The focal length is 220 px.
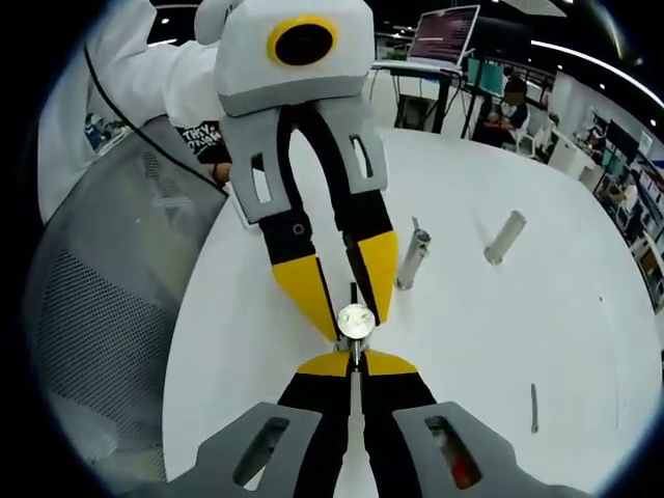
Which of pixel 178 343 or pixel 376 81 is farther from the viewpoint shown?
pixel 376 81

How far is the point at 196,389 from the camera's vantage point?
12.5 cm

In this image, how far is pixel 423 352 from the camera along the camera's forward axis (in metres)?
0.156

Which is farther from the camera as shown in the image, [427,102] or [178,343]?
[427,102]

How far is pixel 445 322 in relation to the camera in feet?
0.564

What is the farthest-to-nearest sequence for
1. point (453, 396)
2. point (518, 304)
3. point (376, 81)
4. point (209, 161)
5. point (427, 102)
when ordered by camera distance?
1. point (427, 102)
2. point (376, 81)
3. point (209, 161)
4. point (518, 304)
5. point (453, 396)

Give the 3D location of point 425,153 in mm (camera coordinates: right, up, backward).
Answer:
(155, 198, -377)

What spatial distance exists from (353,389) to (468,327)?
113mm

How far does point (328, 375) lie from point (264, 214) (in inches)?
2.97

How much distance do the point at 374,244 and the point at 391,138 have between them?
0.399 meters

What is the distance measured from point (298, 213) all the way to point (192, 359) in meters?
0.164

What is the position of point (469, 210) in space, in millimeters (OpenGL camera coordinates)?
(173, 62, -270)

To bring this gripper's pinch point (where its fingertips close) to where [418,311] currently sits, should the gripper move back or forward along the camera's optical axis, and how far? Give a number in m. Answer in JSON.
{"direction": "forward", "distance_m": 0.053}

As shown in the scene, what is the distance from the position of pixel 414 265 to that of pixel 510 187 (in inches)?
13.65

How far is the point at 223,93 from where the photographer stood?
0.218ft

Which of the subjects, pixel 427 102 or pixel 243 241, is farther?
pixel 427 102

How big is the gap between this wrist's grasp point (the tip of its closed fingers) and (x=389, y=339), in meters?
0.049

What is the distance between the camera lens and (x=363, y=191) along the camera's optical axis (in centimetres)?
10.5

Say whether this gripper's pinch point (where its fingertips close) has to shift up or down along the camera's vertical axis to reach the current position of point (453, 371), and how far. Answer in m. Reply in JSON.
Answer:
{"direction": "down", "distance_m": 0.033}

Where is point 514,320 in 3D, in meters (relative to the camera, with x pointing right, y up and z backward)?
(0.170, -0.066, -0.167)

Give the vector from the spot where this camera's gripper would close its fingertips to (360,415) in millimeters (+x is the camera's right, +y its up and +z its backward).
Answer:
(6, -53, 0)

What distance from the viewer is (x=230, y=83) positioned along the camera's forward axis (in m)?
0.063

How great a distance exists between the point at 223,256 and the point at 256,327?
0.308 feet

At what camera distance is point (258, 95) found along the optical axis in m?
0.076

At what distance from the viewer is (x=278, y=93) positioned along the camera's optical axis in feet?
0.262

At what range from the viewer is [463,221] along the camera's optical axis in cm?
25.4

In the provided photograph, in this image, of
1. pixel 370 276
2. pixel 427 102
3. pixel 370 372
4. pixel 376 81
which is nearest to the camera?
pixel 370 372
